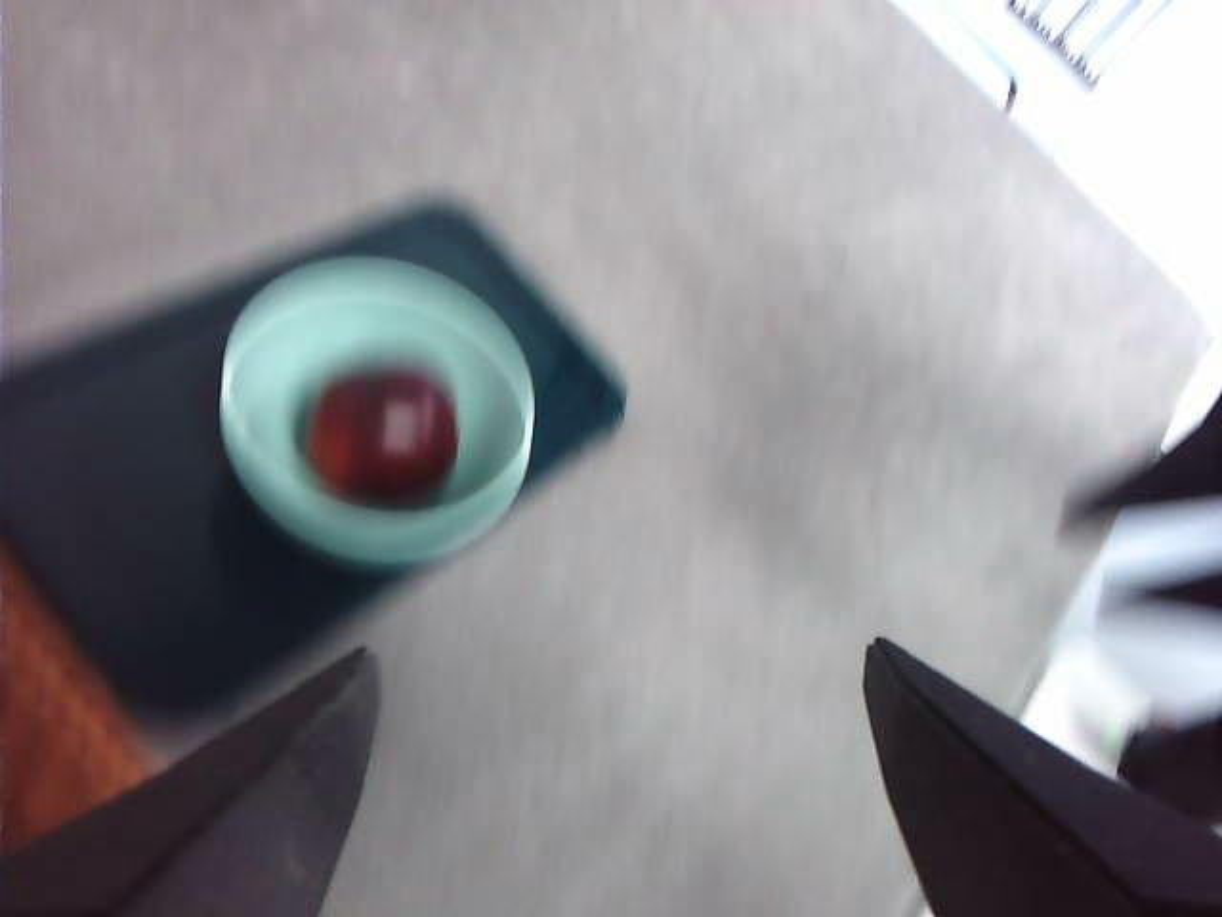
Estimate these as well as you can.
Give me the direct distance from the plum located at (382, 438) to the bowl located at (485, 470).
approx. 1.9 inches
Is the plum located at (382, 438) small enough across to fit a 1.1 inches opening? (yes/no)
no
